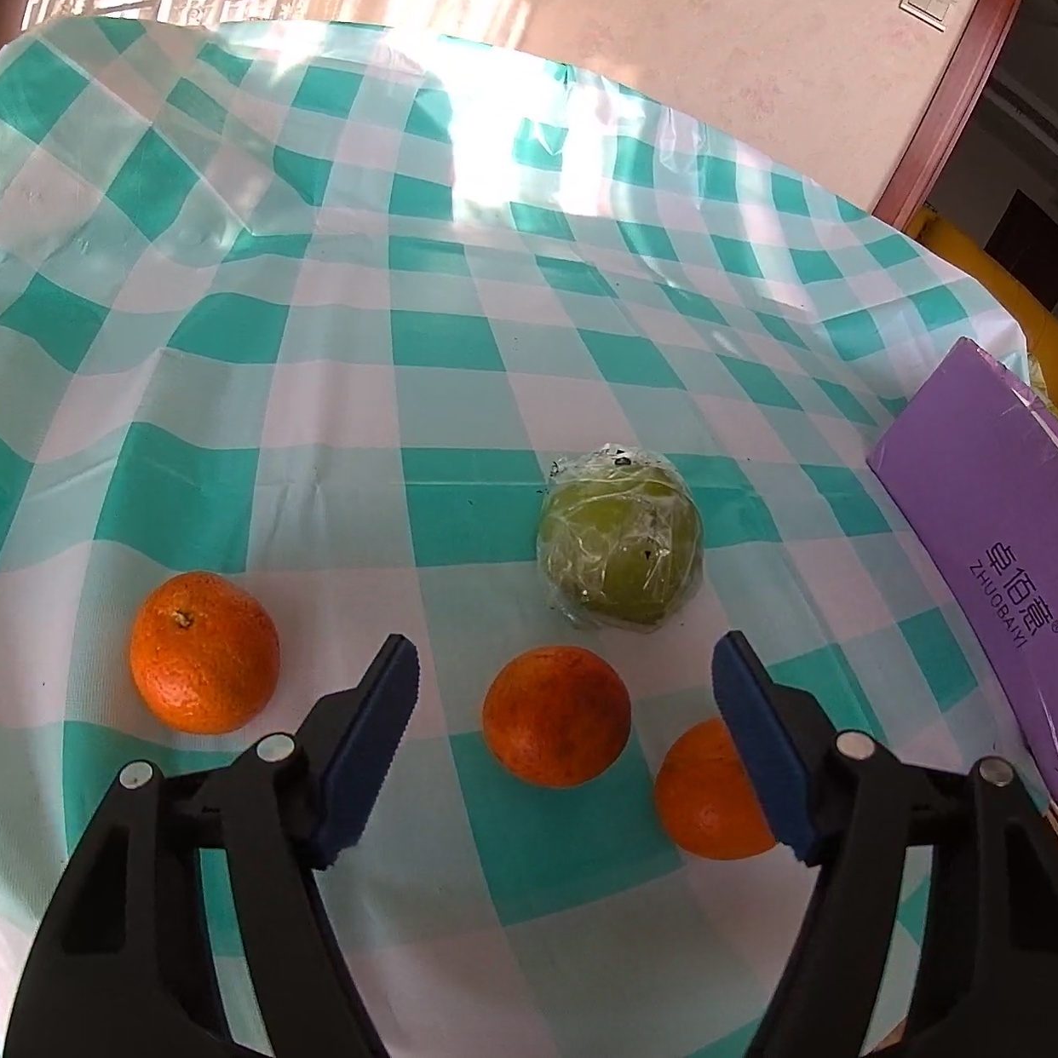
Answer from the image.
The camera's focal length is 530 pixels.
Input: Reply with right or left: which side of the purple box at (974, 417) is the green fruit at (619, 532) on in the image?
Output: left
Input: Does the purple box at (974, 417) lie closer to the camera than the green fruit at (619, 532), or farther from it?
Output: farther
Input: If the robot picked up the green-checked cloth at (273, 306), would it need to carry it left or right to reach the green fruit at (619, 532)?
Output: right
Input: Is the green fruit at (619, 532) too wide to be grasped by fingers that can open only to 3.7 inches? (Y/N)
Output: N
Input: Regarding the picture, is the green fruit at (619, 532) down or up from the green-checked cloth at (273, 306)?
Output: down
